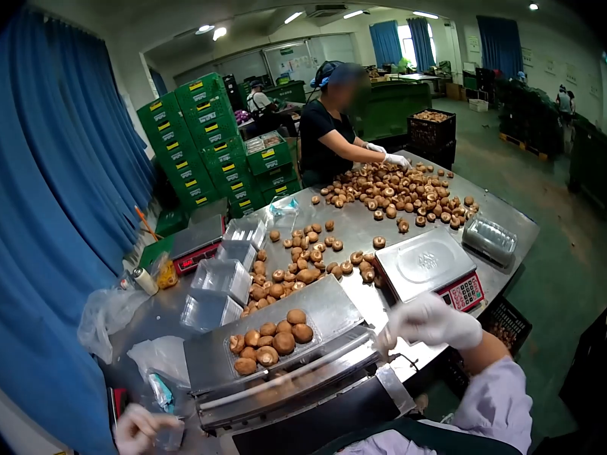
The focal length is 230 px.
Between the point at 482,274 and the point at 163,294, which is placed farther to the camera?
the point at 163,294

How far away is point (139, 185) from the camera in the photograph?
1928 millimetres

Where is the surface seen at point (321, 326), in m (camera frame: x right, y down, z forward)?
(0.045, 0.243, 0.540)

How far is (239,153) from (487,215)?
1.88 m

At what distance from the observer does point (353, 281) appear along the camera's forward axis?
0.82 metres

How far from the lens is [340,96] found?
1.14 metres

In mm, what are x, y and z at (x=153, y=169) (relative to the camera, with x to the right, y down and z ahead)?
(-1879, -747, 2436)

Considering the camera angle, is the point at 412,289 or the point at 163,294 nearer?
the point at 412,289

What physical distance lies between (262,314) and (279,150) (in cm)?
166.8

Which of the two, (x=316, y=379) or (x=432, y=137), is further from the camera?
(x=432, y=137)

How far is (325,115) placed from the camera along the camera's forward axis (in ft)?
3.66

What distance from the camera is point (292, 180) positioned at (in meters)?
2.19

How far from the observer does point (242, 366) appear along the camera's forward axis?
449 mm

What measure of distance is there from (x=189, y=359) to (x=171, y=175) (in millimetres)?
1846

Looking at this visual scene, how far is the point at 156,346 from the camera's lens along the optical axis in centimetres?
64.0

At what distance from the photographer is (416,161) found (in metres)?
1.36

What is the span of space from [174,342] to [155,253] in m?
1.11

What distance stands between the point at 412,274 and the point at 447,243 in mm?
180

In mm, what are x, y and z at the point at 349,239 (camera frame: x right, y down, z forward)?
(193, 50, 965)

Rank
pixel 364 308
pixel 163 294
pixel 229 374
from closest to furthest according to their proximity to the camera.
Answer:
pixel 229 374 → pixel 364 308 → pixel 163 294

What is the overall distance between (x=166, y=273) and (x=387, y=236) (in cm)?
102.6

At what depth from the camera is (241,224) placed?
1.06 m

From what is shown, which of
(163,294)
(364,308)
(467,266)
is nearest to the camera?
(467,266)
